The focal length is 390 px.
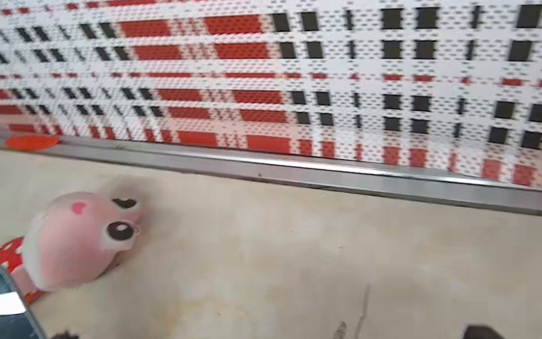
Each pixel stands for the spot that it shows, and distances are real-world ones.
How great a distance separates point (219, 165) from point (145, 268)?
0.516 ft

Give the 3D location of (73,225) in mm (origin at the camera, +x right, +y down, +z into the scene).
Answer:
(-203, 53, 410)

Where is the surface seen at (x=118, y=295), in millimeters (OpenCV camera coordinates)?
(-166, 128, 442)

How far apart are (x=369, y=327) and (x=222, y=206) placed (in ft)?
0.685

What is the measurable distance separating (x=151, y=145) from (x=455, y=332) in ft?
1.497

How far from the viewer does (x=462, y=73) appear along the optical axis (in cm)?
37.8

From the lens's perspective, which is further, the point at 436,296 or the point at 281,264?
the point at 281,264

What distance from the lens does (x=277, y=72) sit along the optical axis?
45.0 cm

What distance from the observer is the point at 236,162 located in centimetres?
54.4

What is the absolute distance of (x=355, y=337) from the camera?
36.1cm

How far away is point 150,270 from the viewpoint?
452 millimetres

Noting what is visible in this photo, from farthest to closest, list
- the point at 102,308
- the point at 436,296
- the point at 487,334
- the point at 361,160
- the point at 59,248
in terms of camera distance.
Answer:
1. the point at 361,160
2. the point at 102,308
3. the point at 59,248
4. the point at 436,296
5. the point at 487,334

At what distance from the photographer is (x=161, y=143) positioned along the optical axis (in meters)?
0.602

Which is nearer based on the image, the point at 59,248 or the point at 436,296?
the point at 436,296

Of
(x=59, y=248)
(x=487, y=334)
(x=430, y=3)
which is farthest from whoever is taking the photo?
(x=59, y=248)

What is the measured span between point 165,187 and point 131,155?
0.112m

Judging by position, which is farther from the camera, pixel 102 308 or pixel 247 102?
pixel 247 102

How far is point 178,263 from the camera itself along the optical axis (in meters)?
0.449

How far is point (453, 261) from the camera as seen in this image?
0.382m

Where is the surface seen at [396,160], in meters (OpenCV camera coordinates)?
(0.154, -0.012, 0.484)

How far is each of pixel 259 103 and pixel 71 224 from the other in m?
0.248

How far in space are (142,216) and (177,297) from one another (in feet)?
0.401

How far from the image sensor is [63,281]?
1.334 ft
